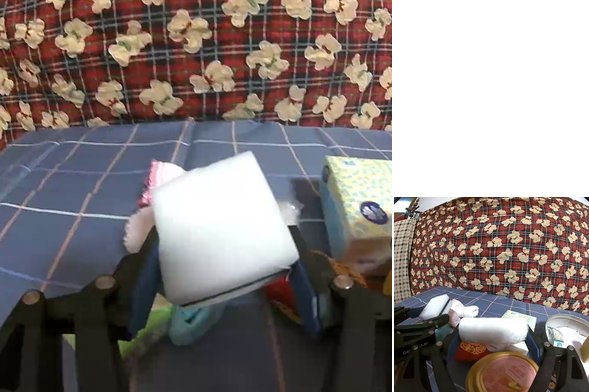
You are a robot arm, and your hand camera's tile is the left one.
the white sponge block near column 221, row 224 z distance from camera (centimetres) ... 10.2
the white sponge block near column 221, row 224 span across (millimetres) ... 52
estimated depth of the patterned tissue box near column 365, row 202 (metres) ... 0.192
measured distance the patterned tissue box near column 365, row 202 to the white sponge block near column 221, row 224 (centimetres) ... 14.8
